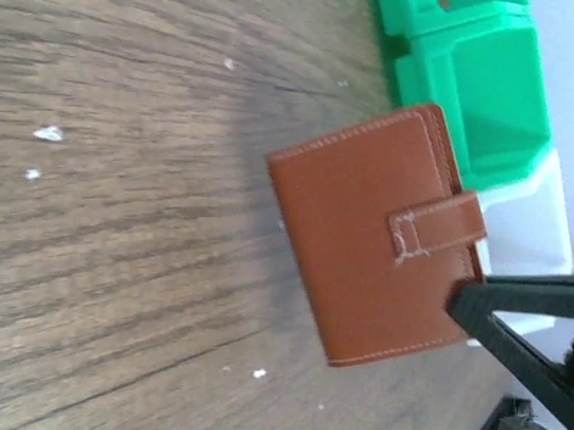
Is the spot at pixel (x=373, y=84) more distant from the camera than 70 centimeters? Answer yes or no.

no

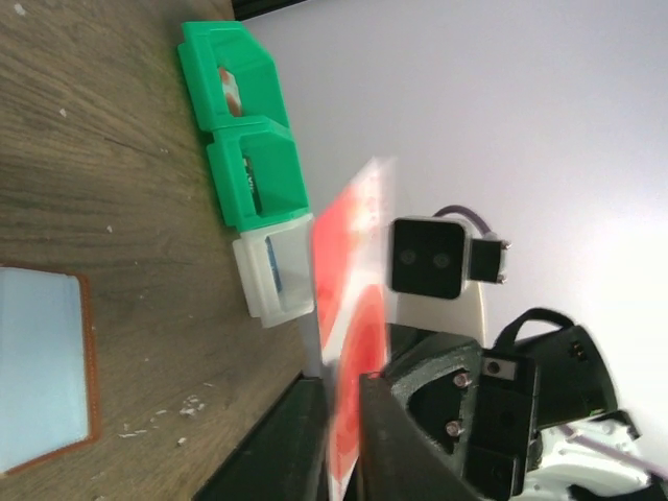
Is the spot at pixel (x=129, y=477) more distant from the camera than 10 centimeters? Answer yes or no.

yes

